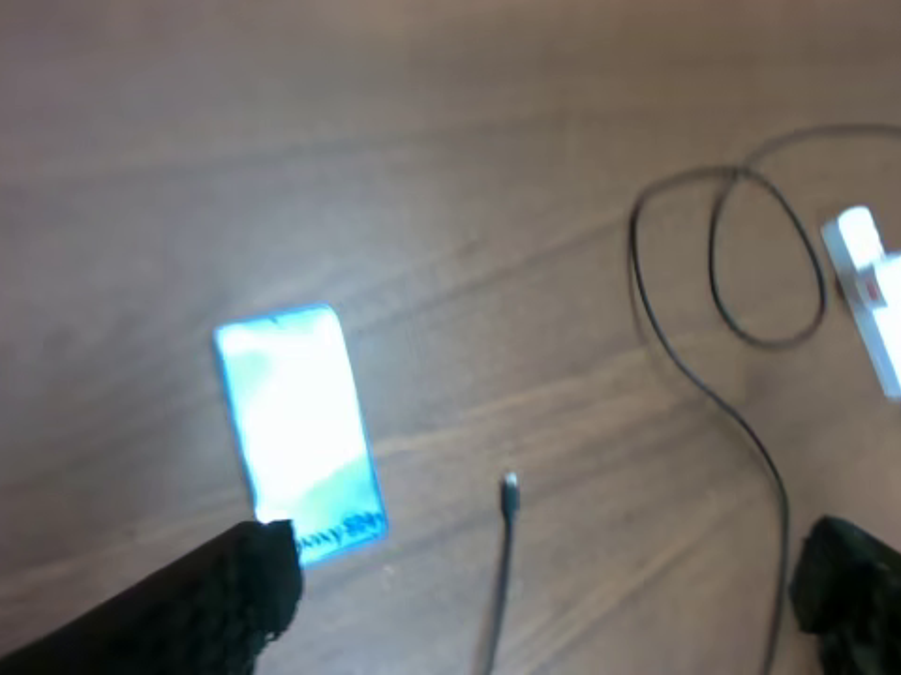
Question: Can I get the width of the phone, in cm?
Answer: 7 cm

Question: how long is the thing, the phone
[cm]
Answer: 16 cm

